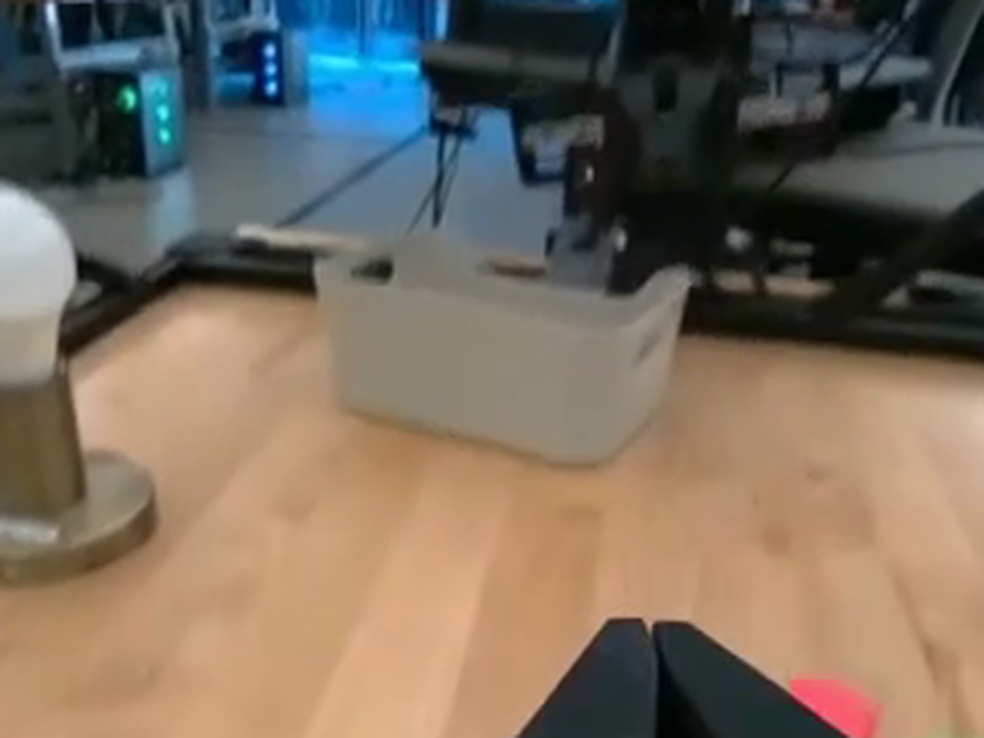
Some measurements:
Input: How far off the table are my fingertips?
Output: 18.5 centimeters
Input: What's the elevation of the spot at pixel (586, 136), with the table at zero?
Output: 15.7 centimeters
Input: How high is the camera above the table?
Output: 25.3 centimeters
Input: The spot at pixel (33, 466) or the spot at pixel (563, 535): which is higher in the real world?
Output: the spot at pixel (33, 466)
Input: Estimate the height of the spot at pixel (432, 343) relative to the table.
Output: 5.5 centimeters
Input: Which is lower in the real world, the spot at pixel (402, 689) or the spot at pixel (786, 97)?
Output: the spot at pixel (402, 689)
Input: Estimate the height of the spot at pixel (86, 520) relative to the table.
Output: 1.5 centimeters
